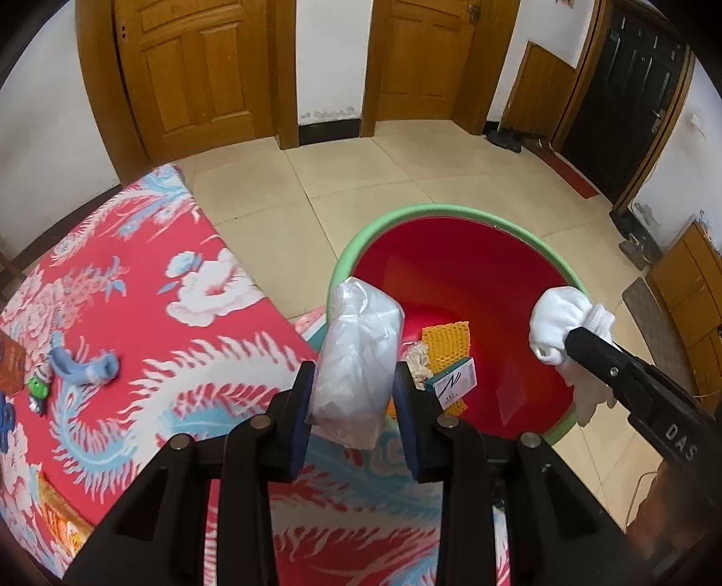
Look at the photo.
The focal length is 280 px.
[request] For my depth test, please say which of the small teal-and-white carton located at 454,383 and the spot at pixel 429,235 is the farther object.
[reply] The small teal-and-white carton located at 454,383
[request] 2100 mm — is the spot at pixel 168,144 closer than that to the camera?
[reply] Yes
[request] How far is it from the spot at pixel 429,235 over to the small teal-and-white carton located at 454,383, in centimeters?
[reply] About 21.6 cm
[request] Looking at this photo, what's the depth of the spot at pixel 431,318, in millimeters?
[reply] About 418 mm
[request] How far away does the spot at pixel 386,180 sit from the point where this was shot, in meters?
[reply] About 1.167 m
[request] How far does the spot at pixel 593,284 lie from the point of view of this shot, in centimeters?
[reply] About 96.1 cm
